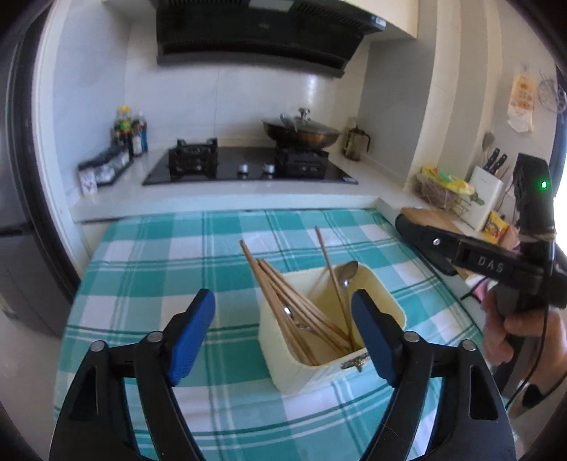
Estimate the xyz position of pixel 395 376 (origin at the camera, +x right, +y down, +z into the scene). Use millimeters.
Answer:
(42, 52, 60)

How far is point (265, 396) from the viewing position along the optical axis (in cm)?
24.0

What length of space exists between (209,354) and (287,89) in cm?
111.4

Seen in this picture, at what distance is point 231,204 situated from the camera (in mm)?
586

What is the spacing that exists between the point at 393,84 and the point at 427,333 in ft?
3.40

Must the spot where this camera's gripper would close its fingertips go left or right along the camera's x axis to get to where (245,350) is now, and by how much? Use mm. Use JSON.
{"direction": "left", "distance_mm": 55}

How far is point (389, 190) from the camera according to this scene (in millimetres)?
777

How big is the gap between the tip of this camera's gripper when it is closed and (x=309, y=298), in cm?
18.2

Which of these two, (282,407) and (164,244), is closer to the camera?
(282,407)

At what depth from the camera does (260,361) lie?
28.5cm

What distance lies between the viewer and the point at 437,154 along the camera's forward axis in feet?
2.53

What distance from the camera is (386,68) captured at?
76.7 cm

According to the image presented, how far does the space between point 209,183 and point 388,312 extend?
570 millimetres

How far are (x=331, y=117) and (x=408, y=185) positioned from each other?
564mm

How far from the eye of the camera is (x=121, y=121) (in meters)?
0.65

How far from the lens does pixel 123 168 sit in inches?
25.43

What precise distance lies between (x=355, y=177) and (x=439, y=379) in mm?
777

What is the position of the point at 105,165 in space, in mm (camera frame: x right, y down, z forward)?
(-574, -227, 512)

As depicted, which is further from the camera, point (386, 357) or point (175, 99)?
point (175, 99)

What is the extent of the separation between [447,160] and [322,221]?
0.71 meters

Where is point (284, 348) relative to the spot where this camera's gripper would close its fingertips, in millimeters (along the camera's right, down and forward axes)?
(3, 75, 61)

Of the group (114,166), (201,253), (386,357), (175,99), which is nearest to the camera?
(386,357)

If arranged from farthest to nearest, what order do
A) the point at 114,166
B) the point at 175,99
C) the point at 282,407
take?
the point at 175,99 → the point at 114,166 → the point at 282,407

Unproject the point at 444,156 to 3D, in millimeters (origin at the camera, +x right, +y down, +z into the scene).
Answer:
(748, -360, 749)

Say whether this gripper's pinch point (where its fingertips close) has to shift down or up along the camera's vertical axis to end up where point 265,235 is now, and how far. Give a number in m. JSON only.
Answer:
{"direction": "up", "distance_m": 0.032}

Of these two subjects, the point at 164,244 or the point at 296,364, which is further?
the point at 164,244

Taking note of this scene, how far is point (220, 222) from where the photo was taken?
54.8cm
